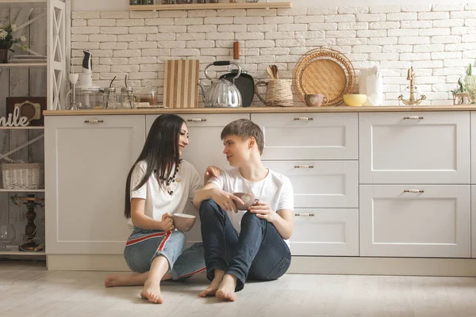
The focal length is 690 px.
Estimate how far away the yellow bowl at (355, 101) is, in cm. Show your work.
Edges: (342, 98), (366, 98)
True span ≈ 14.8 cm
Span in pixels = 366 − 342 = 24 px
Depth = focal length × true span / span in pixels = 690 × 14.8 / 24 = 425.5 cm
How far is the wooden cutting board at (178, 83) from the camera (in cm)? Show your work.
Edges: (181, 59), (181, 108)
True span ≈ 32.9 cm
Span in pixels = 108 − 59 = 49 px
Depth = focal length × true span / span in pixels = 690 × 32.9 / 49 = 463.3 cm
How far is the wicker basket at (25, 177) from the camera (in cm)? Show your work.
Edges: (1, 176), (43, 175)
True span ≈ 26.5 cm
Span in pixels = √((43 − 1)² + (176 − 175)²) = 42 px
Depth = focal length × true span / span in pixels = 690 × 26.5 / 42 = 435.4 cm
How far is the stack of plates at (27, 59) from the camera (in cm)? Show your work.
Edges: (9, 59), (46, 58)
True span ≈ 24.2 cm
Span in pixels = √((46 − 9)² + (59 − 58)²) = 37 px
Depth = focal length × true span / span in pixels = 690 × 24.2 / 37 = 451.3 cm
